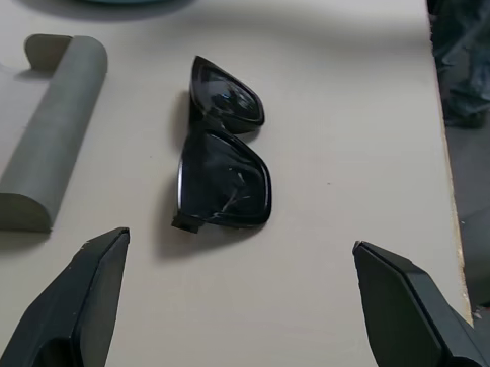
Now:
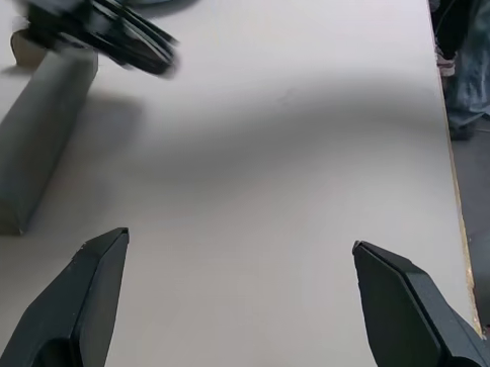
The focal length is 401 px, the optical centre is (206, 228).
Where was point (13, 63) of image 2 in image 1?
[28, 67]
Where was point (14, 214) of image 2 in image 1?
[45, 213]
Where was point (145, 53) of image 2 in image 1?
moved
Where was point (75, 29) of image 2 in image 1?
moved
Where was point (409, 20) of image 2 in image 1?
[405, 9]
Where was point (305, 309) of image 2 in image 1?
[310, 291]
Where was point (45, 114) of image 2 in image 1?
[64, 118]
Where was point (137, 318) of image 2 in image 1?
[161, 303]
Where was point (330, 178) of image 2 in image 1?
[331, 169]
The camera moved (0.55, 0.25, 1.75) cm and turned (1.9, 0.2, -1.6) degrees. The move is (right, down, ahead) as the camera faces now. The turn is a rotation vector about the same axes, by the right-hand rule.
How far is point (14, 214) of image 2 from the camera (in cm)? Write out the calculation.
In image 1: (45, 213)
Lens distortion: small
Without the rotation = (45, 213) rotated by (-1.9, -0.2, 1.6) degrees = (44, 222)
Parallax in x = 44 - 14 = 30 px
Pixels from centre = 44 - 206 = -162 px
Depth = (focal length * move right - pixels from centre * move ahead) / parallax = (401 * 0.55 - (-162) * 1.75) / 30 = (220.55 - (-283.5)) / 30 = 504.05 / 30 = 16.8 cm
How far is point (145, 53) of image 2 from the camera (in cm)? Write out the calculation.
In image 1: it moved, so can't triangulate
Depth ~ 20.5 cm
